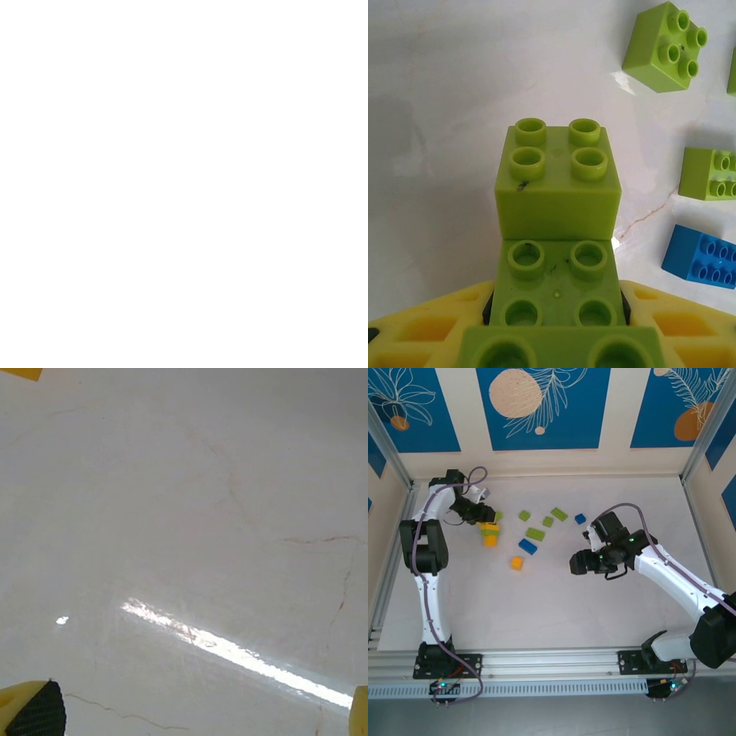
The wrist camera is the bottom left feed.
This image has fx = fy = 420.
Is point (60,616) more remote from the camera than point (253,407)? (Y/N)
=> Y
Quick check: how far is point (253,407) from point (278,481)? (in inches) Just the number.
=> 1.6
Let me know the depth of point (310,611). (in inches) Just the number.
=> 8.6
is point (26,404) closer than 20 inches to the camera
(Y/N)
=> Y
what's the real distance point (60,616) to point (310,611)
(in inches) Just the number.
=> 6.6
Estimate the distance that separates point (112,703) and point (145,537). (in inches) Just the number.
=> 4.6
